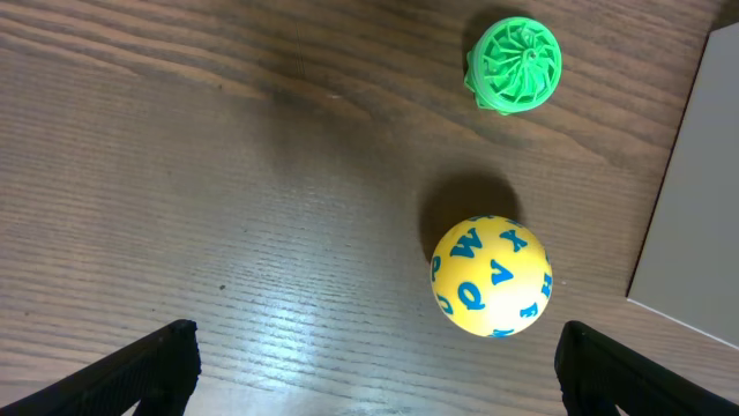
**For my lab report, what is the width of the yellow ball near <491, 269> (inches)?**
Width-wise, the yellow ball near <491, 269> comes in at 2.4 in.

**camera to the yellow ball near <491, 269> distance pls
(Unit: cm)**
The distance between the lens and the yellow ball near <491, 269> is 18.2 cm.

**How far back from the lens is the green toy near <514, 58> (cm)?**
The green toy near <514, 58> is at a depth of 20.5 cm.

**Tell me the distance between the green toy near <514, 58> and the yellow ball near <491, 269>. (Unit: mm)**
The vector from the green toy near <514, 58> to the yellow ball near <491, 269> has a length of 117 mm.

